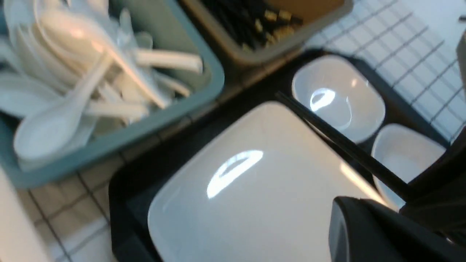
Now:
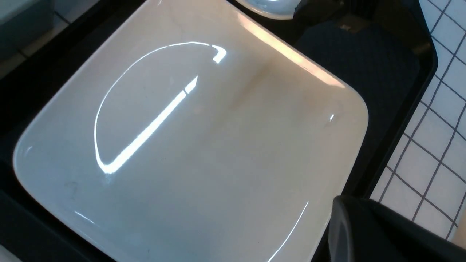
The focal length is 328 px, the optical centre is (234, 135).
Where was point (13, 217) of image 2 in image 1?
[137, 250]
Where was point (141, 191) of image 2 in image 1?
[222, 252]
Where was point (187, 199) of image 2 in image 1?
out of view
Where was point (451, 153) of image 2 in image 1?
out of view
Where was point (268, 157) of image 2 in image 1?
[321, 246]
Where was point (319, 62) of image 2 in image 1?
[366, 178]
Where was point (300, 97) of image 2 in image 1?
hidden
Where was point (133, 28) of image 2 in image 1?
[233, 131]
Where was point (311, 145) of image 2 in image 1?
hidden
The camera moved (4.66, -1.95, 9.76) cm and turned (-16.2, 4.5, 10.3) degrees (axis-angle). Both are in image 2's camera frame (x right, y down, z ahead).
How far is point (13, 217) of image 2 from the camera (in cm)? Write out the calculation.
Same point in image 1: (137, 250)
Lens distortion: small
Corrected for the turn = (137, 250) rotated by (16.2, -4.5, -10.3) degrees = (129, 172)
Shift in x = 129 - 13 = 116 px
Pixels from centre = 129 - 234 = -105 px
Depth = (focal length × move right - pixels from centre × move ahead) / shift = (328 × 4.66 - (-105) × 9.76) / 116 = (1528.48 - (-1024.8)) / 116 = 2553.28 / 116 = 22.0 cm
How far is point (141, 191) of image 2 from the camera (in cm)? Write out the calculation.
Same point in image 1: (222, 252)
Lens distortion: small
Corrected for the turn = (222, 252) rotated by (16.2, -4.5, -10.3) degrees = (209, 158)
Shift in x = 209 - 141 = 68 px
Pixels from centre = 209 - 234 = -25 px
Depth = (focal length × move right - pixels from centre × move ahead) / shift = (328 × 4.66 - (-25) × 9.76) / 68 = (1528.48 - (-244)) / 68 = 1772.48 / 68 = 26.1 cm
